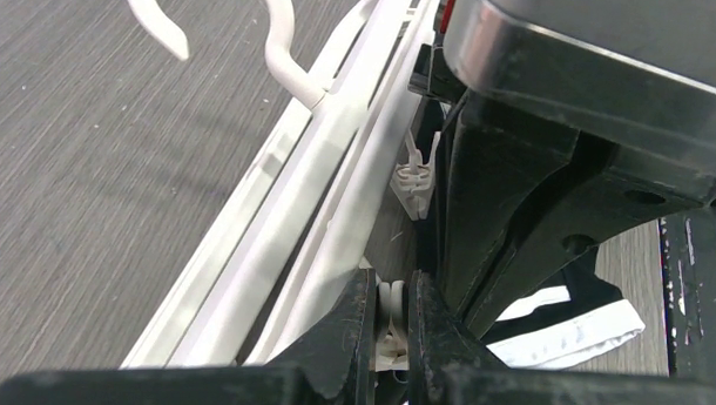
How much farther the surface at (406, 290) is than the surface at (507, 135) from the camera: 2 centimeters.
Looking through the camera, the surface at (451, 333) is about 9 centimeters away.
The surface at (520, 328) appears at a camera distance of 27 centimeters.
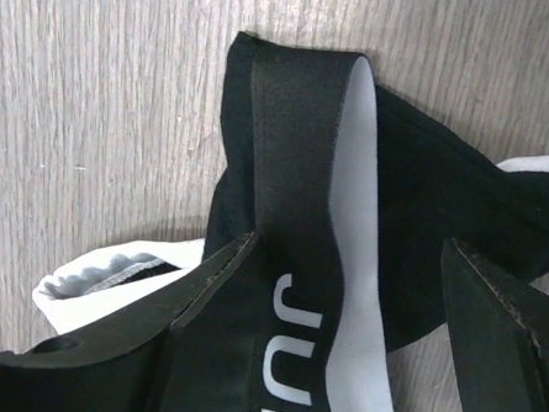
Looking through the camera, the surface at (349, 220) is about 14 centimeters away.
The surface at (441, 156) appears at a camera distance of 15 centimeters.
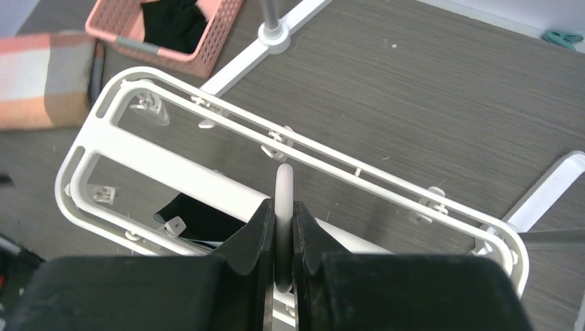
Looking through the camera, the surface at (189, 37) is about 53 centimeters away.
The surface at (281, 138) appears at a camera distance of 26 centimeters.
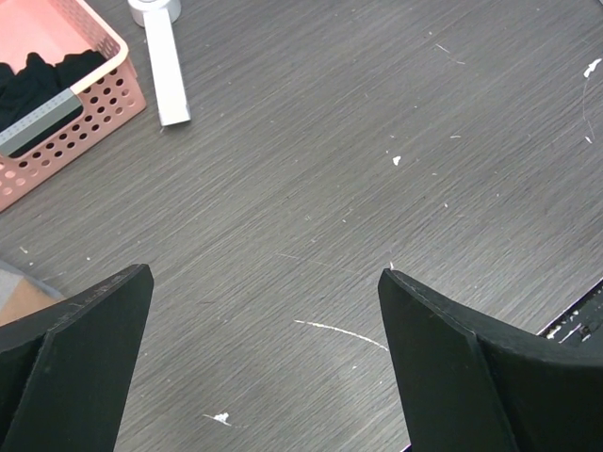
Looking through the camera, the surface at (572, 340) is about 34 centimeters away.
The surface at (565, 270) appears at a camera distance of 36 centimeters.
